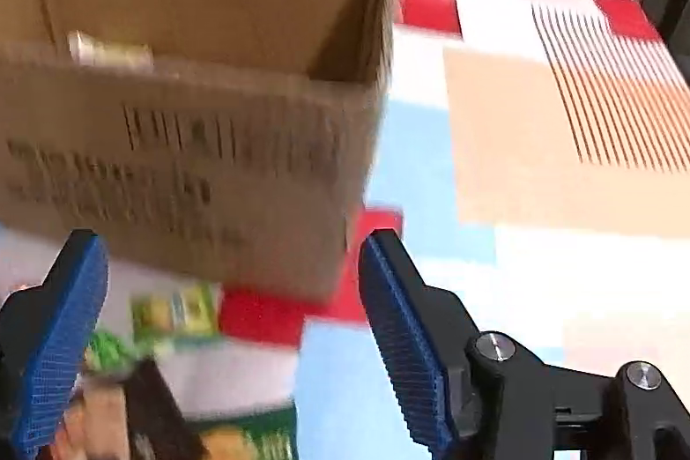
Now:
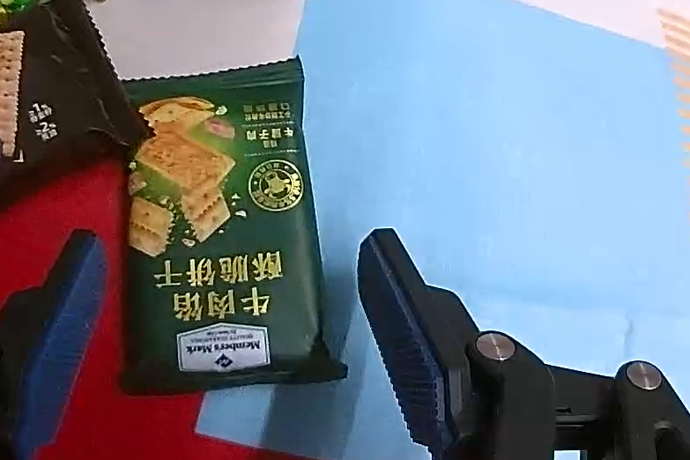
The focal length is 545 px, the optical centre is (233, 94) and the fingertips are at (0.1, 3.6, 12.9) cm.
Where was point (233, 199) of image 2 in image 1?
out of view
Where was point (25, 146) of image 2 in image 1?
out of view
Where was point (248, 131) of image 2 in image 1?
[264, 448]
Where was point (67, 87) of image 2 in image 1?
[155, 426]
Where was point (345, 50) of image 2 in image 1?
[324, 389]
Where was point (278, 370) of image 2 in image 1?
out of view
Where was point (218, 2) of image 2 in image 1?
[243, 361]
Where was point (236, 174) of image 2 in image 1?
out of view
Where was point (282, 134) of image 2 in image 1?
[284, 448]
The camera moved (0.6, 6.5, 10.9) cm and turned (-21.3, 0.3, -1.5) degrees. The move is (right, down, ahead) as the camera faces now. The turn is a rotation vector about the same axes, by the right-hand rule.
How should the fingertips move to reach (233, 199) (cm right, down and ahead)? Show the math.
In image 1: out of view, so can't triangulate
Depth by eye ≈ 13.1 cm
Right of the camera = (x - centre x) · depth / focal length = (233 - 233) · 13.1 / 545 = 0.0 cm
Down from the camera = (y - centre y) · depth / focal length = (199 - 94) · 13.1 / 545 = 2.5 cm
From the fingertips = (right, down, depth) - fingertips = (0.0, 2.5, 13.1) - (0.1, 3.6, 12.9) = (-0.1, -1.1, 0.2) cm
Between the fingers? maybe
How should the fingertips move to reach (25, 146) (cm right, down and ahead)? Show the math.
In image 1: out of view, so can't triangulate
Depth by eye ≈ 13.1 cm
Right of the camera ≈ -5.3 cm
Down from the camera ≈ 1.3 cm
From the fingertips = (right, down, depth) - fingertips = (-5.3, 1.3, 13.1) - (0.1, 3.6, 12.9) = (-5.4, -2.3, 0.2) cm
Between the fingers? no
